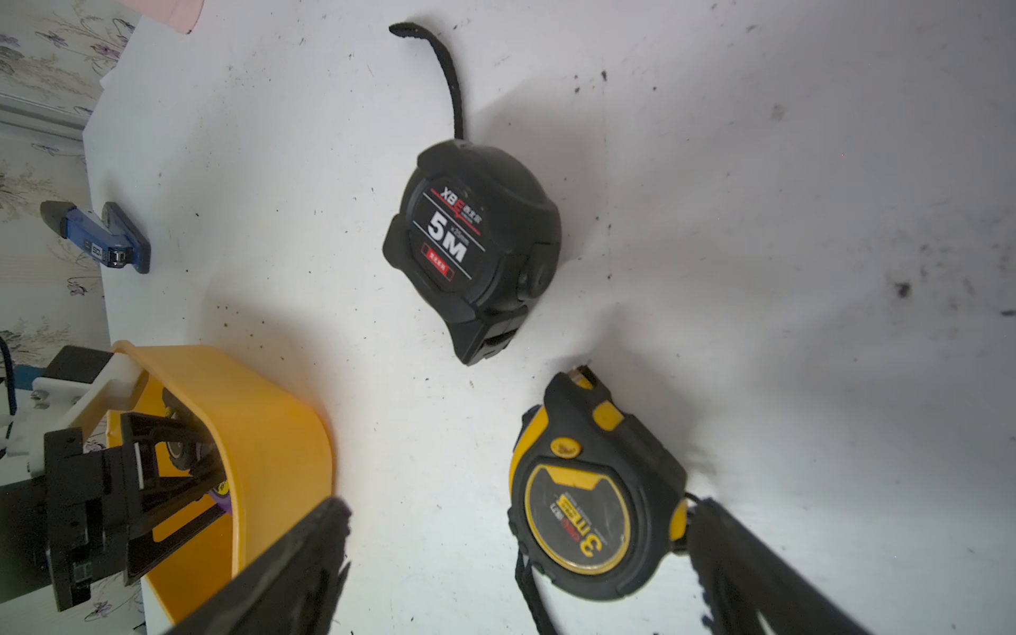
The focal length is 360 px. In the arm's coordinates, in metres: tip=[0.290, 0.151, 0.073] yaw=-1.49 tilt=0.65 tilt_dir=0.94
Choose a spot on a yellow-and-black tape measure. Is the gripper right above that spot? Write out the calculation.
Yellow-and-black tape measure: at (593, 495)
Where the gripper would land: (563, 464)
Gap right in the picture ≈ 0.010 m
Gap up in the picture ≈ -0.008 m
Picture right, in the arm's axes = (cos(yaw), sin(yaw)) = (cos(-1.49), sin(-1.49)) = (0.081, -0.997)
Picture up, in the arm's axes = (-sin(yaw), cos(yaw)) = (0.997, 0.081)
Move = gap right × picture right + gap up × picture up = 0.010 × (0.081, -0.997) + (-0.008) × (0.997, 0.081) = (-0.007, -0.011) m
Target = tip + move = (0.290, 0.151) + (-0.007, -0.011) = (0.283, 0.140) m
Length of the move = √((-0.007)² + (-0.011)²) = 0.013 m
Lined up (within 0.02 m)? 0.013 < 0.02, so yes
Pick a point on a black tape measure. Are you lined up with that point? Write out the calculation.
Black tape measure: at (473, 248)
Where the gripper would land: (563, 464)
Gap right in the picture ≈ -0.033 m
Gap up in the picture ≈ 0.071 m
Picture right, in the arm's axes = (cos(yaw), sin(yaw)) = (cos(-1.49), sin(-1.49)) = (0.081, -0.997)
Picture up, in the arm's axes = (-sin(yaw), cos(yaw)) = (0.997, 0.081)
Move = gap right × picture right + gap up × picture up = -0.033 × (0.081, -0.997) + 0.071 × (0.997, 0.081) = (0.068, 0.039) m
Target = tip + move = (0.290, 0.151) + (0.068, 0.039) = (0.358, 0.190) m
Length of the move = √(0.068² + 0.039²) = 0.078 m
Lined up (within 0.02 m)? 0.078 ≥ 0.02, so no
